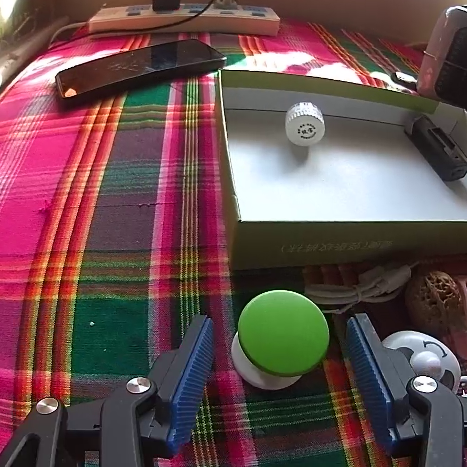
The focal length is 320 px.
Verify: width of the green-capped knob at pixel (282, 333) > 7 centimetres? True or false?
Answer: False
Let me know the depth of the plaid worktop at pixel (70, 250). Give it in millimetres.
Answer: 142 millimetres.
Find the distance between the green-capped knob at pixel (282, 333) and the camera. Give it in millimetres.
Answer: It's 111 millimetres away.
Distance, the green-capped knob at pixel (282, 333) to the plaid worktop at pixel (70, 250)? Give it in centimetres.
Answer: Looks like 11.7 centimetres.
